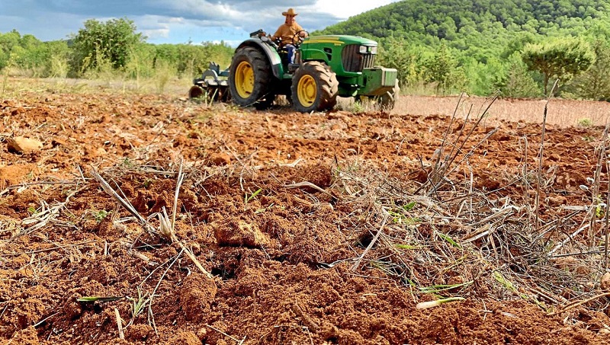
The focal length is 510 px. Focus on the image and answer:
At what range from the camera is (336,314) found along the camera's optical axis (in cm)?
194

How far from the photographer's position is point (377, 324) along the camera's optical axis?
1.87 meters

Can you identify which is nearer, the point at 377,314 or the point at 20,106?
the point at 377,314

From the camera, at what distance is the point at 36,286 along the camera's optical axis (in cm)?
231

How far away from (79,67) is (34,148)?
17.1 m

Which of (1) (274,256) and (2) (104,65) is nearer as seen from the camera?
(1) (274,256)

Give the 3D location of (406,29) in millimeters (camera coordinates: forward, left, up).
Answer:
(42781, -8469, 12016)

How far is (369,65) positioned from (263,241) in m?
8.31

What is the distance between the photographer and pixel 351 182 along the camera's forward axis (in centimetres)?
316

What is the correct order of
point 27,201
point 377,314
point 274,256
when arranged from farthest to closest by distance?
point 27,201 → point 274,256 → point 377,314

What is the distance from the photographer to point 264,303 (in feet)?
6.61

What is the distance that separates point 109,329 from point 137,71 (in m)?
14.7

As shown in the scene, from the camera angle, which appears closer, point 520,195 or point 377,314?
point 377,314

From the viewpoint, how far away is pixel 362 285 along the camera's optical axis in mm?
2119

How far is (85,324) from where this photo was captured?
2047 mm

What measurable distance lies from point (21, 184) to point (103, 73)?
14465 mm

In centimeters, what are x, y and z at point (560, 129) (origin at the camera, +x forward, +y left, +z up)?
(801, -400, 67)

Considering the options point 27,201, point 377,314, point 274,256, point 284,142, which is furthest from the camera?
point 284,142

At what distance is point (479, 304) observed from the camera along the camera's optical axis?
203 cm

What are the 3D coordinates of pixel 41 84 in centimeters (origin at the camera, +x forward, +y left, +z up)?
(1265, 653, 217)

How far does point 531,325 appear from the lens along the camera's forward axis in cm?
189

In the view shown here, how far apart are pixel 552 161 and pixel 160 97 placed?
9425mm

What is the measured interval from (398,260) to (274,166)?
1.88 metres
